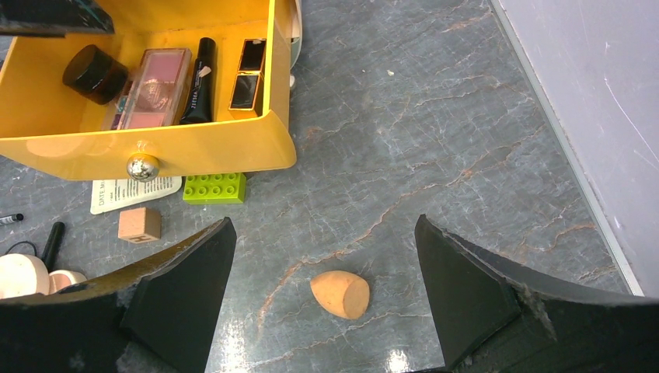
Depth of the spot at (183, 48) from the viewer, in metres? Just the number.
0.310
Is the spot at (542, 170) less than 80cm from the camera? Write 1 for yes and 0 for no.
1
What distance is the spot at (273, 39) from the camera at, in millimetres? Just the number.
237
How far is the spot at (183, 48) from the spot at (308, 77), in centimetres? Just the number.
16.3
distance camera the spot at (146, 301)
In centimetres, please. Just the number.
7.7
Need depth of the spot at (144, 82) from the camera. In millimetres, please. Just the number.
305
